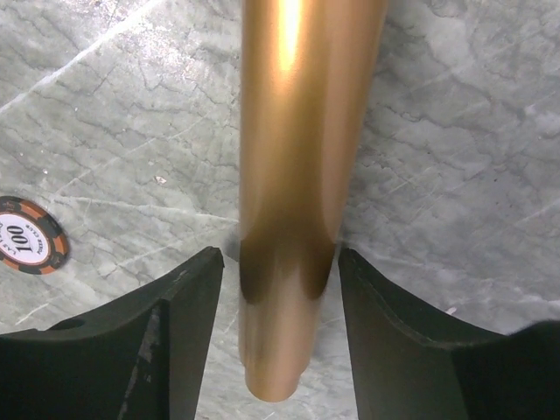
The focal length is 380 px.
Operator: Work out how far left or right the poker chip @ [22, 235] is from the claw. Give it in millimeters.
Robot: left: 113 millimeters
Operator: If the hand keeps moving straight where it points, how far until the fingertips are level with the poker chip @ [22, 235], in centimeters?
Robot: approximately 1.4 centimeters
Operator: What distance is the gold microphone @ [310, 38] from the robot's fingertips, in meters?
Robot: approximately 0.085 meters
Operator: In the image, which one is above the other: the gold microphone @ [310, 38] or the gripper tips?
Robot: the gold microphone @ [310, 38]
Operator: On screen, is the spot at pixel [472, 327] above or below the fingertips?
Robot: below
